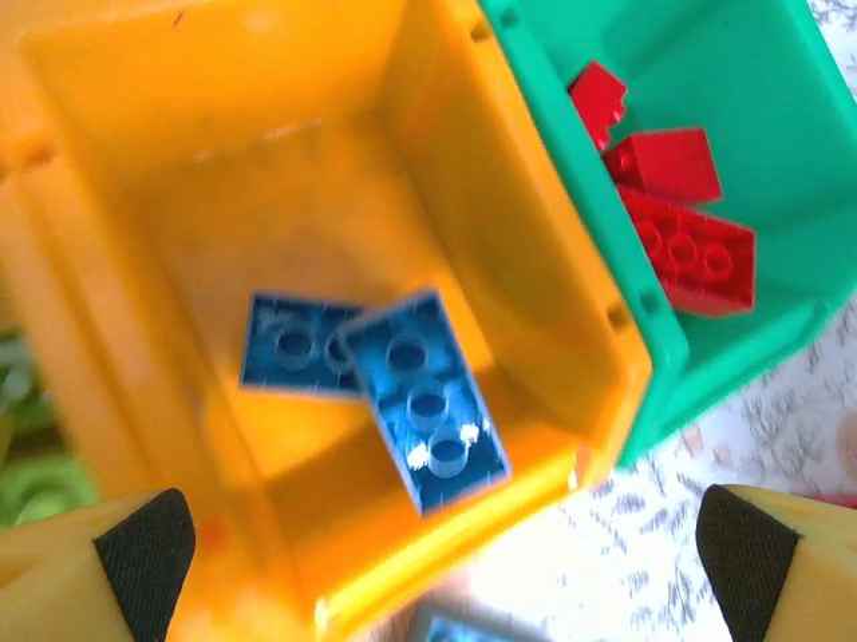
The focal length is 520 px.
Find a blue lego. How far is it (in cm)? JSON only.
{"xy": [418, 384], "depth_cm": 15.7}
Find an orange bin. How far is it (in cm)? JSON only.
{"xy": [204, 154], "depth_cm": 18.8}
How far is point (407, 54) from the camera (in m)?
0.17
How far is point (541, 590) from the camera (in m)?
0.21
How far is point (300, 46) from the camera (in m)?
0.16
